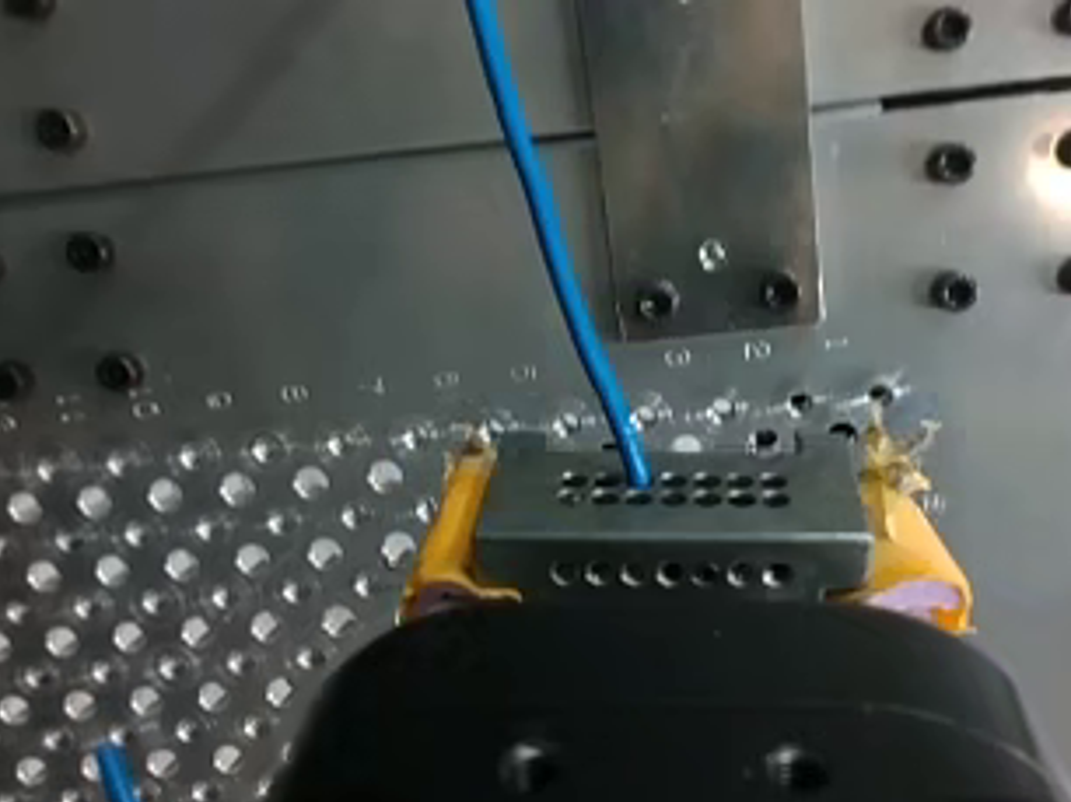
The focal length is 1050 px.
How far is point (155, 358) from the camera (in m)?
0.274
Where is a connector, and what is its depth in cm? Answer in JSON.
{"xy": [666, 516], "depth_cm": 11.5}
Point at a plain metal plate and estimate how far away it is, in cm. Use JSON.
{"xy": [691, 159], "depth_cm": 26.0}
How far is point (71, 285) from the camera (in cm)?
27.0
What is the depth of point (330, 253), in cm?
26.6
